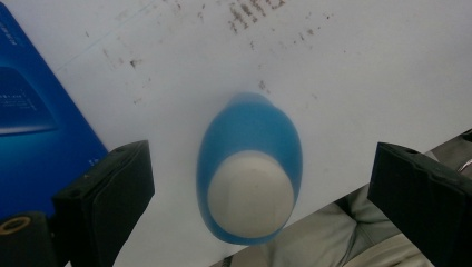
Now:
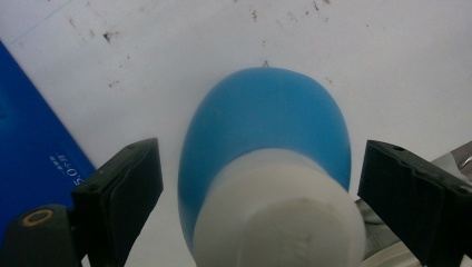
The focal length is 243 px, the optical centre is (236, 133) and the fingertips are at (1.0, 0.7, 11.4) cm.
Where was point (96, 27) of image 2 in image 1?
[124, 56]
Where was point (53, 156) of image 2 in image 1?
[91, 159]
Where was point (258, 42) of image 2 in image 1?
[255, 67]
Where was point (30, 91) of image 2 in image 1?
[72, 108]
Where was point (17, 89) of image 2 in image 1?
[63, 107]
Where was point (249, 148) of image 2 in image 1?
[240, 150]
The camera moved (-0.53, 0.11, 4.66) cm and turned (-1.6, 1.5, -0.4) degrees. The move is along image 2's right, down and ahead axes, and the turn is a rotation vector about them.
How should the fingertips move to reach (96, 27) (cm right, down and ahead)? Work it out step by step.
Match in image 1: (124, 56)
Lens distortion: small
Without the rotation = (124, 56) rotated by (1.6, -1.5, 0.4) degrees = (116, 47)
Disparity in x = 116 - 96 = 20 px
Pixels from centre = 116 - 236 = -120 px
Depth = (focal length * move right - pixels from centre * move ahead) / disparity = (243 * (-0.53) - (-120) * 4.66) / 20 = (-128.79 - (-559.2)) / 20 = 430.41 / 20 = 21.5 cm
Right of the camera ~ -12.6 cm
Down from the camera ~ -9.6 cm
From the fingertips = (right, down, depth) - fingertips = (-12.6, -9.6, 21.5) - (1.0, 0.7, 11.4) = (-13.6, -10.3, 10.1) cm
Between the fingers? no
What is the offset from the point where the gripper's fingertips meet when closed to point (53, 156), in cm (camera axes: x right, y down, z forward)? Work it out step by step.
Match in image 1: (91, 159)
Lens distortion: small
Without the rotation = (91, 159) rotated by (1.6, -1.5, 0.4) degrees = (82, 151)
Disparity in x = 82 - 53 = 29 px
Pixels from centre = 82 - 236 = -154 px
Depth = (focal length * move right - pixels from centre * move ahead) / disparity = (243 * (-0.53) - (-154) * 4.66) / 29 = (-128.79 - (-717.64)) / 29 = 588.85 / 29 = 20.3 cm
Right of the camera = (x - centre x) * depth / focal length = (53 - 236) * 20.3 / 243 = -15.3 cm
Down from the camera = (y - centre y) * depth / focal length = (156 - 133) * 20.3 / 243 = 1.9 cm
From the fingertips = (right, down, depth) - fingertips = (-15.3, 1.9, 20.3) - (1.0, 0.7, 11.4) = (-16.3, 1.2, 8.9) cm
Between the fingers? no
